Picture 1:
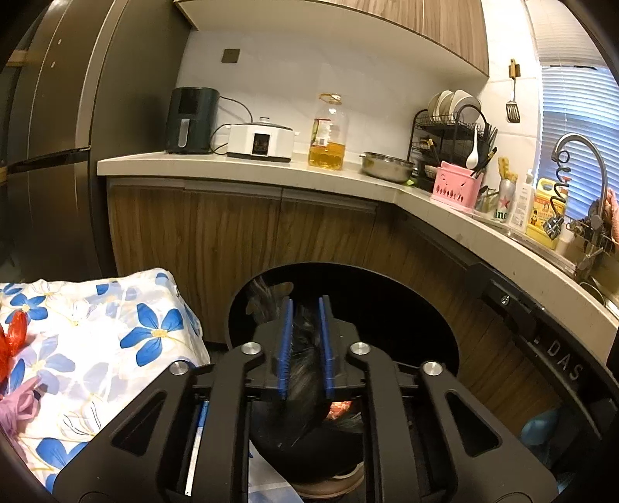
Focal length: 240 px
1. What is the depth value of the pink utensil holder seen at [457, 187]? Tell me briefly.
Looks like 603 millimeters.
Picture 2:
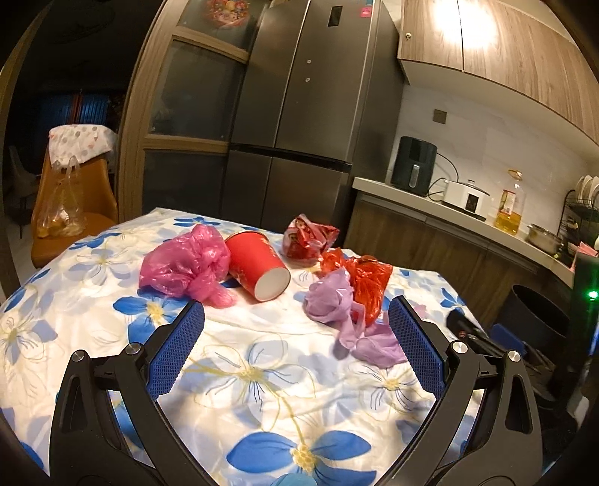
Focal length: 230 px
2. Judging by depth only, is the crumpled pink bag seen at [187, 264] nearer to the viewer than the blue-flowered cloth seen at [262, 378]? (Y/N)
N
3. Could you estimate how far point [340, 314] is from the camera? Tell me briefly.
About 235 millimeters from the camera.
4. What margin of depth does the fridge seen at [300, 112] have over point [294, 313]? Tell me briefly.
I'd say 616 millimeters.
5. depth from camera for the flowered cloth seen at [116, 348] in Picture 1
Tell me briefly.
The depth is 184 millimeters.
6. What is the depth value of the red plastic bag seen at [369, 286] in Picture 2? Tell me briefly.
280 millimeters, roughly.
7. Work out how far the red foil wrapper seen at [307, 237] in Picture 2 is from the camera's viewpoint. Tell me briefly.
356 millimeters.
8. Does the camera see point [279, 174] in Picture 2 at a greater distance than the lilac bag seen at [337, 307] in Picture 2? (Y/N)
Y
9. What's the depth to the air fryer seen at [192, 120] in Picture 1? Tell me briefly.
About 779 millimeters from the camera.
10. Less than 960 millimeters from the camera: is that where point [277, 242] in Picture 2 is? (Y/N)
Y
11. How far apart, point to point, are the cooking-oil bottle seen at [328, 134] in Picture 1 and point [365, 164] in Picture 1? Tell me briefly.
Straight line: 242 millimeters.
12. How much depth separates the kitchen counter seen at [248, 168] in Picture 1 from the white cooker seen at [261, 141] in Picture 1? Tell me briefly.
Around 189 millimeters deeper.
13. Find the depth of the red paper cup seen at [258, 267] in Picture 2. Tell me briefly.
It's roughly 256 millimeters from the lens.
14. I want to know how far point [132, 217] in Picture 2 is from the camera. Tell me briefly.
895 millimeters.
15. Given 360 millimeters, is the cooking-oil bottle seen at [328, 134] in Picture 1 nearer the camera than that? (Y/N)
N
